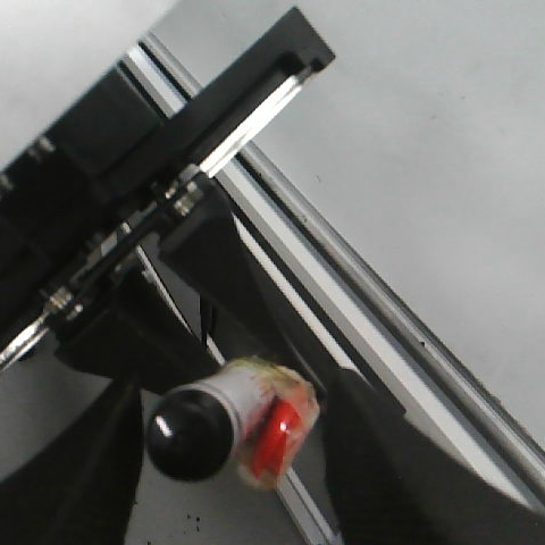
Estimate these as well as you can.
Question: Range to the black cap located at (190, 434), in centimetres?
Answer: 9.1 centimetres, roughly.

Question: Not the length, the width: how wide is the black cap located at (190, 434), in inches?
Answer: Best guess: 0.6 inches.

